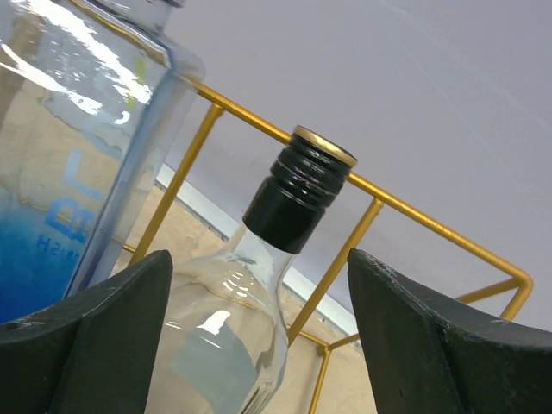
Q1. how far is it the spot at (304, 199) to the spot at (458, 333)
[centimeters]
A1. 8.9 centimeters

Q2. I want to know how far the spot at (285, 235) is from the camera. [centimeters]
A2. 15.2 centimeters

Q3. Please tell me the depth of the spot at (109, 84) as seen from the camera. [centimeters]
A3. 10.9 centimeters

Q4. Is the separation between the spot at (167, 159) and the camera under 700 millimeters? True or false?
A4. True

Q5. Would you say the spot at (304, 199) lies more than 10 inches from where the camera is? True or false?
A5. False

